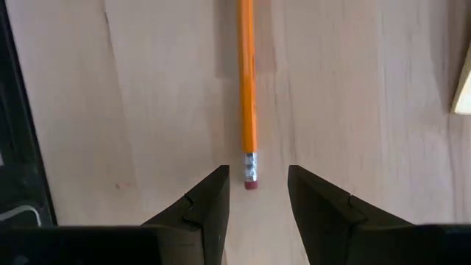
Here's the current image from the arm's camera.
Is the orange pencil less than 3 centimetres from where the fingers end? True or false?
False.
